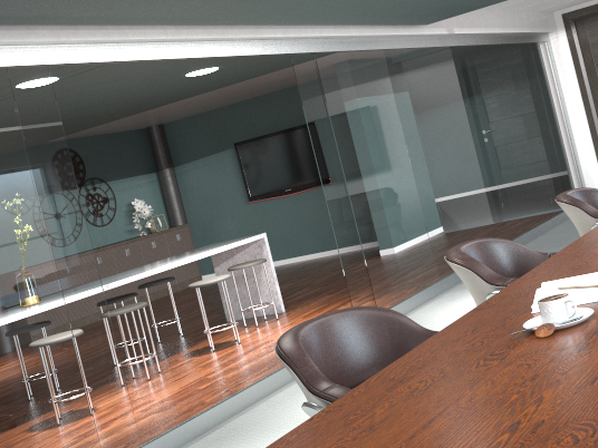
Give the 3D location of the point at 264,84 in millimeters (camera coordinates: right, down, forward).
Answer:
(-393, -1625, 11504)

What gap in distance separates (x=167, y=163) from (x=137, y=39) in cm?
878

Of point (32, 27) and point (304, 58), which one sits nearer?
point (32, 27)

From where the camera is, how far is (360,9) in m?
6.11

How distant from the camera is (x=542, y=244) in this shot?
8.59 metres

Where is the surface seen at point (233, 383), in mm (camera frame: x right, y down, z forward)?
(-380, 949, 6059)

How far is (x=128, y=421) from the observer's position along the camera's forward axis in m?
4.66

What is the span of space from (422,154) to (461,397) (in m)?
6.00

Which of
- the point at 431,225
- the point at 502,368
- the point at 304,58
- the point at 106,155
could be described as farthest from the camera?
the point at 106,155

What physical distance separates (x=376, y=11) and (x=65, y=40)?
2423 millimetres

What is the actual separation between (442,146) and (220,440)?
12.5 feet

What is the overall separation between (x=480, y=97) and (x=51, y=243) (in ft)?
16.9

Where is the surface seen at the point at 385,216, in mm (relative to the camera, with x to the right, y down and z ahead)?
(604, -50, 6903)

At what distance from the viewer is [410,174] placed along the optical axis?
7.32 m

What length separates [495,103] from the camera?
8.98 m

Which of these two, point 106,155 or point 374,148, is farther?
point 106,155

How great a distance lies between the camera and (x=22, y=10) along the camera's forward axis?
408cm

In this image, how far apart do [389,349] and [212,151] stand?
36.5 ft

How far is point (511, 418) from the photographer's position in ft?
4.76

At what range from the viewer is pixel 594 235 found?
3119 millimetres

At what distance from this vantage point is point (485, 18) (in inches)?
351

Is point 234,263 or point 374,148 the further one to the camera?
point 234,263

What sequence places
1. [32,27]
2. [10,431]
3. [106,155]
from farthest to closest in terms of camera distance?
[106,155] → [32,27] → [10,431]
